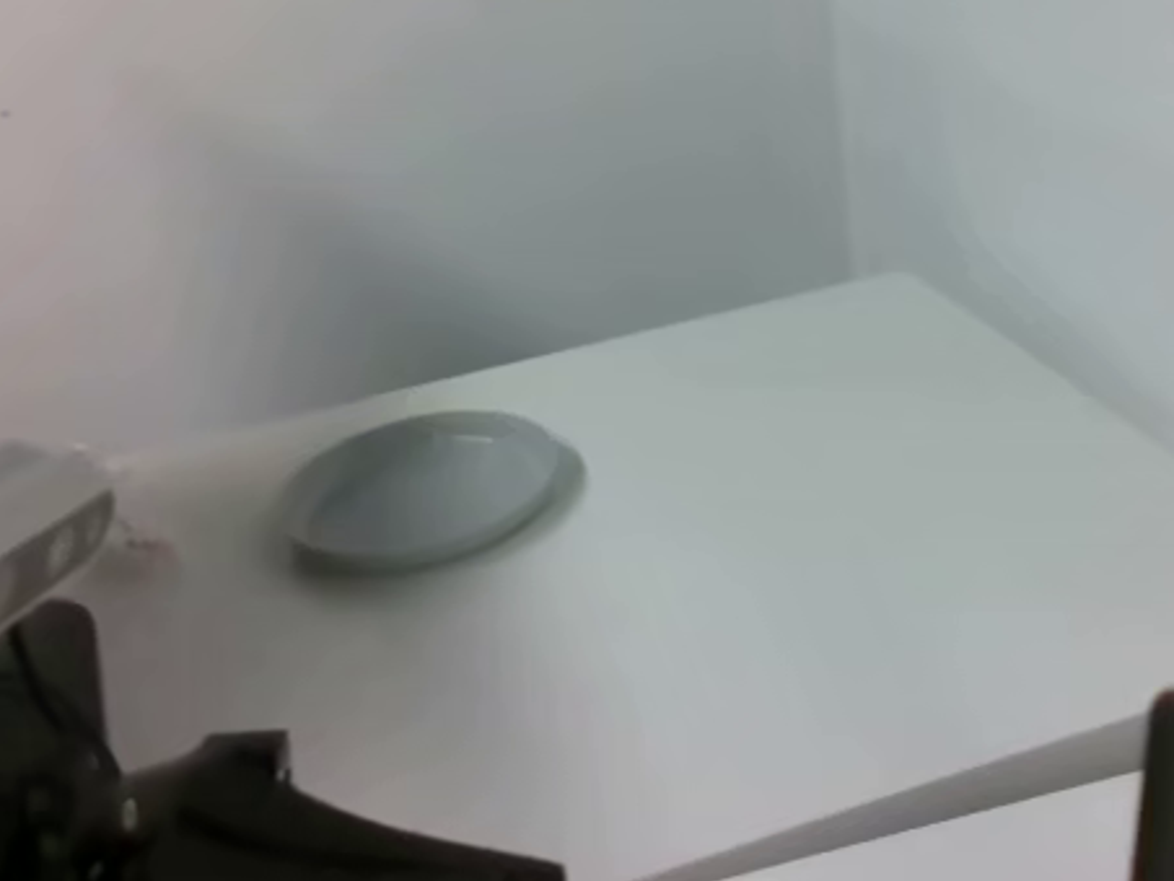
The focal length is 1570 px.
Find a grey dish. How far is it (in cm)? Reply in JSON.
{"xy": [431, 483], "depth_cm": 93.9}
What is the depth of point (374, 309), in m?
1.200
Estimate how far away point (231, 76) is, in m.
1.097
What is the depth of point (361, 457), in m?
0.970
